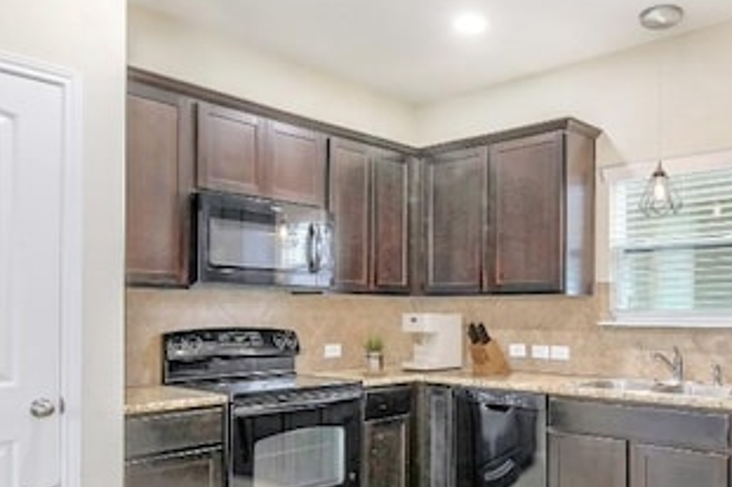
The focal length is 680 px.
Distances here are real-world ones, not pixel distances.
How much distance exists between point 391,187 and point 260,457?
81.7 inches

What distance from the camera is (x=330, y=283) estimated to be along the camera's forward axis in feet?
13.9

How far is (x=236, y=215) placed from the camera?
3822 millimetres

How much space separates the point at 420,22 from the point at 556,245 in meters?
1.46

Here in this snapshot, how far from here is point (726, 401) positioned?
9.16 feet

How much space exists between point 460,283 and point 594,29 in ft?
5.69

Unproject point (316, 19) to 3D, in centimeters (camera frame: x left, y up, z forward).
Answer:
(23, 119, 397)

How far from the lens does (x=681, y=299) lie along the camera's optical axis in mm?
3665

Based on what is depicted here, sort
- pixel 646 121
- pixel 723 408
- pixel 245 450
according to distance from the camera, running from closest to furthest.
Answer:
pixel 723 408
pixel 245 450
pixel 646 121

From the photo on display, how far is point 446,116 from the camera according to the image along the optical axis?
16.9 ft

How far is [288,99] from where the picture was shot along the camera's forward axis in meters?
4.60

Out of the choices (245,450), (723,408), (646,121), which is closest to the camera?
(723,408)

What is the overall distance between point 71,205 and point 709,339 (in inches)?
123

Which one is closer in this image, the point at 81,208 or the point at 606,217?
the point at 81,208

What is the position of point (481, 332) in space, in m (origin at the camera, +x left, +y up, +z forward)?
(-0.78, -0.60, 4.41)

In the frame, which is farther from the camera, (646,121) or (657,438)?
(646,121)

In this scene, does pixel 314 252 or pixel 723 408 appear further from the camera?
pixel 314 252

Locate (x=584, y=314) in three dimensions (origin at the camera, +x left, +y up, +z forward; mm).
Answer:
(-1389, -446, 4108)

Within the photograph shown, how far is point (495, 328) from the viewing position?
4628 mm

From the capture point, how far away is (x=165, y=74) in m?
4.05

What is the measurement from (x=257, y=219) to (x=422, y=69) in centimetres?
154

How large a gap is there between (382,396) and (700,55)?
8.80ft

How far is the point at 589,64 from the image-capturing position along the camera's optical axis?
4.25 metres
